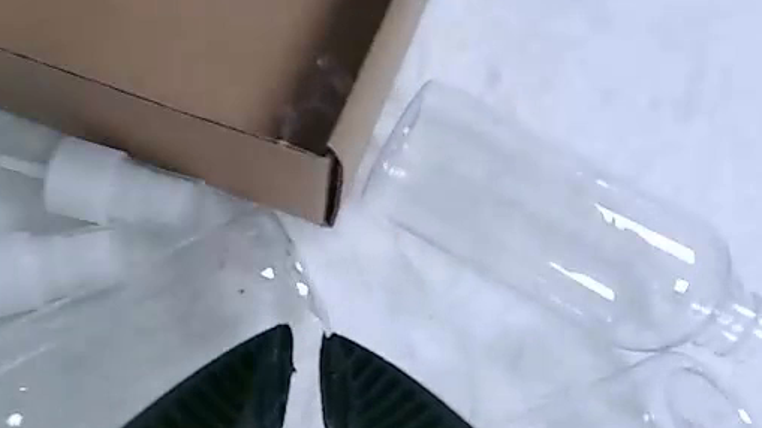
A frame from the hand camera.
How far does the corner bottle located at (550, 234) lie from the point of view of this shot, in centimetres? 21.4 cm.
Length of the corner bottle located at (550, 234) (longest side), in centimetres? 12.2 cm.
